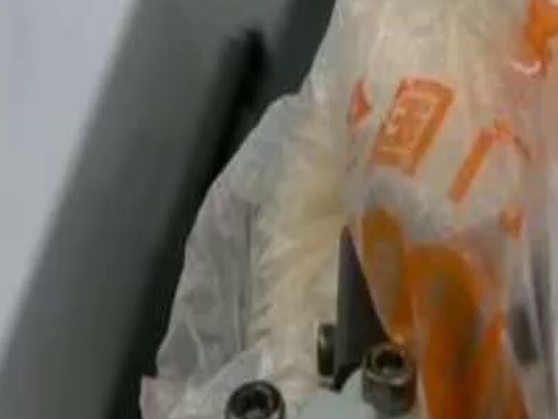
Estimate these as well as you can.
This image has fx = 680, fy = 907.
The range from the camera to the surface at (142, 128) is 898 millimeters.
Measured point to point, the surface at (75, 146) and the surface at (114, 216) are 97 millimeters apart.
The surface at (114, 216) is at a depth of 879 millimeters.
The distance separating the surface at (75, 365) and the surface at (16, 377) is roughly 92 millimeters.
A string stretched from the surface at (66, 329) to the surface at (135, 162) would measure 174 millimeters.
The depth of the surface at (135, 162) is 897 millimeters.
